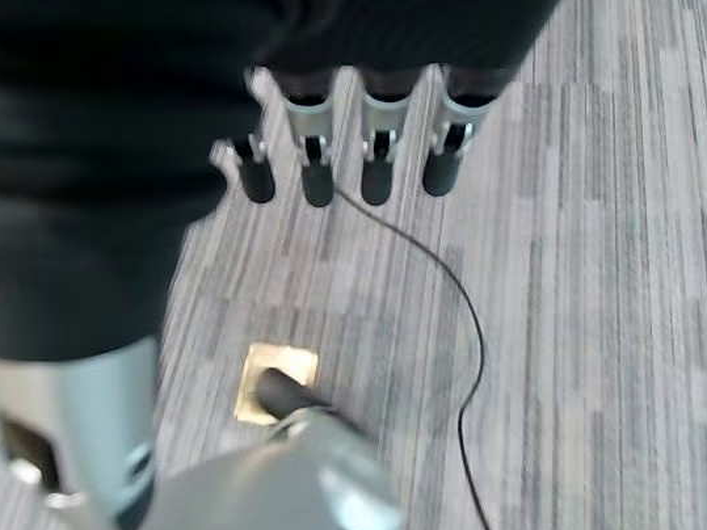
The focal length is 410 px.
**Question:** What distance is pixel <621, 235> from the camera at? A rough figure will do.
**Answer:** 26 inches.

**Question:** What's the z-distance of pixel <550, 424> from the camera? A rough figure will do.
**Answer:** 22 inches.

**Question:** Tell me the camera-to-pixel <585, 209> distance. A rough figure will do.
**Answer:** 26 inches.

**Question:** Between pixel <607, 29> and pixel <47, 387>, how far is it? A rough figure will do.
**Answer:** 40 inches.

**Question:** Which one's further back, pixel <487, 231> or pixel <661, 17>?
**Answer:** Pixel <661, 17>.

